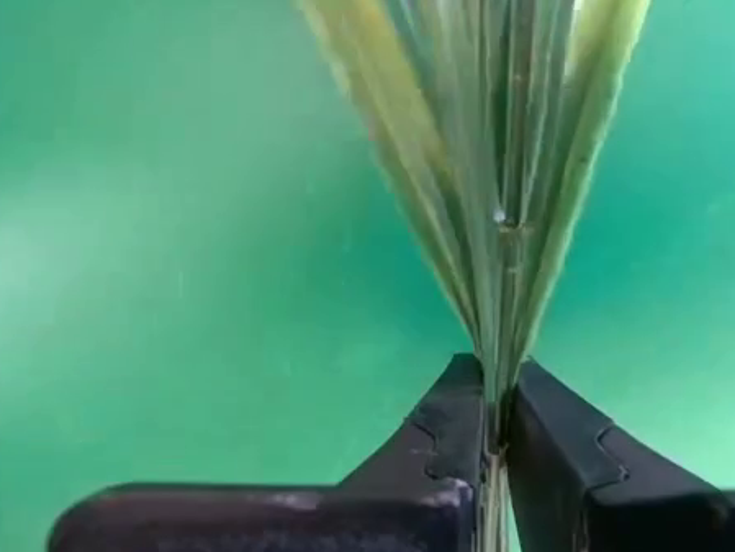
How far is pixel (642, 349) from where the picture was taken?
0.125 meters
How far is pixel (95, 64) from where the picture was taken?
0.128 meters
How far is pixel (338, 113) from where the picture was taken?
0.119 meters
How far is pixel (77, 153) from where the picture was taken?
0.134 meters
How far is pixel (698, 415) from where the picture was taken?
0.128 meters
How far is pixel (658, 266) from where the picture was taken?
0.119 meters
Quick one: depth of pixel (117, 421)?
0.154 meters
